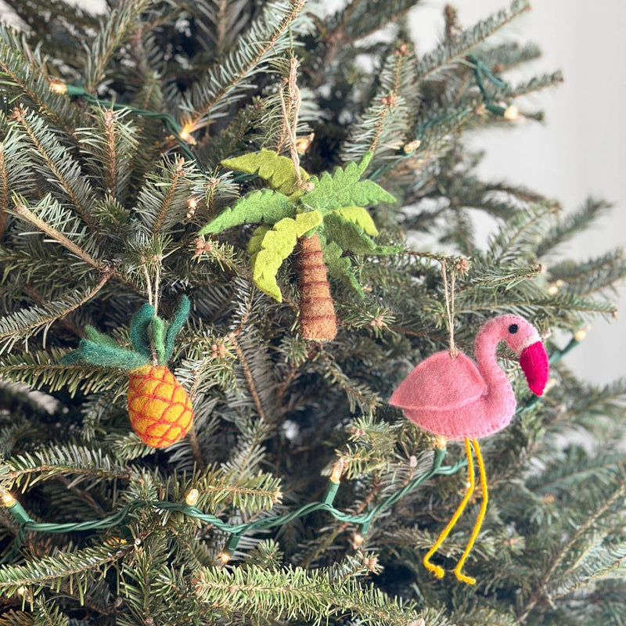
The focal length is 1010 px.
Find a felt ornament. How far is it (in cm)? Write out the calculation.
Pixel: (471, 402)
Edge pixels: (424, 564), (497, 318)
Apparent span = √((497 - 424)² + (564 - 318)²) = 257 px
Real span ≈ 17.6 cm
Depth = focal length × real span / apparent span = 1010 × 17.6 / 257 = 69.2 cm
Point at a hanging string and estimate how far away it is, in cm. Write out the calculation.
Pixel: (293, 118)
Edge pixels: (289, 62), (299, 187)
Apparent span = √((299 - 289)² + (187 - 62)²) = 125 px
Real span ≈ 8.4 cm
Depth = focal length × real span / apparent span = 1010 × 8.4 / 125 = 67.9 cm
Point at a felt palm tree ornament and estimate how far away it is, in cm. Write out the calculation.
Pixel: (305, 229)
Edge pixels: (271, 151), (335, 334)
Apparent span = √((335 - 271)² + (334 - 151)²) = 194 px
Real span ≈ 13.1 cm
Depth = focal length × real span / apparent span = 1010 × 13.1 / 194 = 68.2 cm
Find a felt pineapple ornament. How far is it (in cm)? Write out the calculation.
Pixel: (146, 374)
Edge pixels: (131, 322), (173, 443)
Apparent span = √((173 - 131)² + (443 - 322)²) = 128 px
Real span ≈ 8.1 cm
Depth = focal length × real span / apparent span = 1010 × 8.1 / 128 = 63.9 cm
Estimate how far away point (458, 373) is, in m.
0.69
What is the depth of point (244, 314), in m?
0.69
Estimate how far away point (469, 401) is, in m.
0.69
